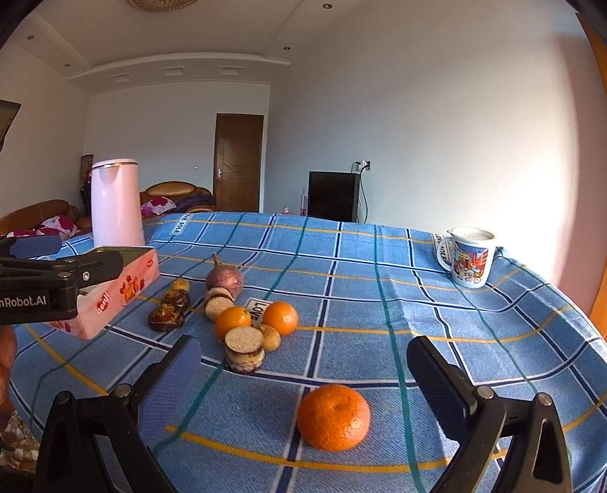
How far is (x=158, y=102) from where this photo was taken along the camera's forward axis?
3.360m

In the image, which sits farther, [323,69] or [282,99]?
[282,99]

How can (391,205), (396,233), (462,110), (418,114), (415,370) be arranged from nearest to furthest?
(415,370) → (396,233) → (462,110) → (418,114) → (391,205)

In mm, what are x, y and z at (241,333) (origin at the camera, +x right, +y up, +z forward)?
(-54, -74, 201)

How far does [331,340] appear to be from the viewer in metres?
0.243

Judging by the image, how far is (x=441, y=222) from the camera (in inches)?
49.17

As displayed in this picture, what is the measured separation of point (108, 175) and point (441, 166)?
146.5 cm

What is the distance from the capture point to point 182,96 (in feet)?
11.547

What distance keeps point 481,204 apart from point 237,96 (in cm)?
445.6

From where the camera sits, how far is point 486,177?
0.948 metres

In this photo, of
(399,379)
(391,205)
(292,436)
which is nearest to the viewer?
(292,436)

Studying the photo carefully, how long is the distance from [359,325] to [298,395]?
0.125 m

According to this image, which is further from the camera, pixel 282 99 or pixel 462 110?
pixel 282 99

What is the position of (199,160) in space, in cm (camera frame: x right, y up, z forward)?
(-185.1, 155.5, 399.9)

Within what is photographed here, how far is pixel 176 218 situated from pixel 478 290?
2.360 feet

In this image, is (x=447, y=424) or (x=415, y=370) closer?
(x=447, y=424)

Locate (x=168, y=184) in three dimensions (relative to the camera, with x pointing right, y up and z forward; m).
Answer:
(-2.206, 1.047, 3.578)

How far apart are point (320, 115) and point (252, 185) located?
8.043ft

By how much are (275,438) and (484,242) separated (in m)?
0.430

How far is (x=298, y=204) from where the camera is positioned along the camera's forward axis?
10.299 feet

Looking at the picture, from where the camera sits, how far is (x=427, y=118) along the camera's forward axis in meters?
1.226

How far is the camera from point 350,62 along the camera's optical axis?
1819mm

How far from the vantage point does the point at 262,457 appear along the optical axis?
113mm
